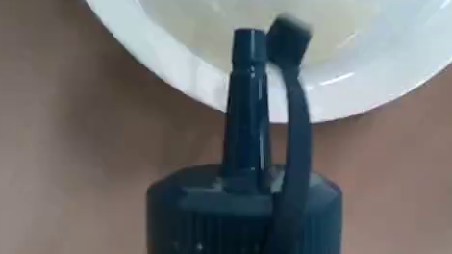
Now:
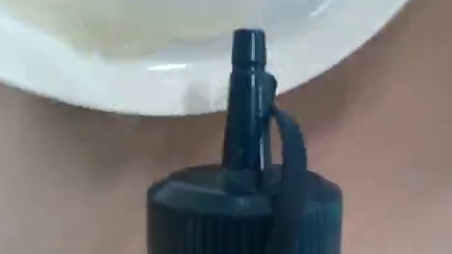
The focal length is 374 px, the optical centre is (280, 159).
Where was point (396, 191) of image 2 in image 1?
[445, 210]
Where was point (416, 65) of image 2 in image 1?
out of view
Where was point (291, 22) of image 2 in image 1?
[387, 50]
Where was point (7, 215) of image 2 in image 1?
[122, 213]
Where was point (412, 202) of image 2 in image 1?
out of view
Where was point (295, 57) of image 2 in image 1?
[389, 78]
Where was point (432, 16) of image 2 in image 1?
out of view
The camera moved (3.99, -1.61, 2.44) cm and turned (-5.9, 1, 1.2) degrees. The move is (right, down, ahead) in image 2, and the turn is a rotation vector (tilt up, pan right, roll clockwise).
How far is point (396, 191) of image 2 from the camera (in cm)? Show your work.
Same point in image 1: (445, 210)
Lens distortion: small
Without the rotation = (445, 210) rotated by (5.9, -1, -1.2) degrees = (437, 168)
Disparity in x = 437 - 396 = 41 px
Pixels from centre = 437 - 280 = 157 px
Depth = (focal length * move right - pixels from centre * move ahead) / disparity = (374 * 3.99 - 157 * 2.44) / 41 = (1492.26 - 383.08) / 41 = 1109.18 / 41 = 27.1 cm
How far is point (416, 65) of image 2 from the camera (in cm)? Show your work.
Same point in image 1: out of view, so can't triangulate
Depth by eye ≈ 18.9 cm
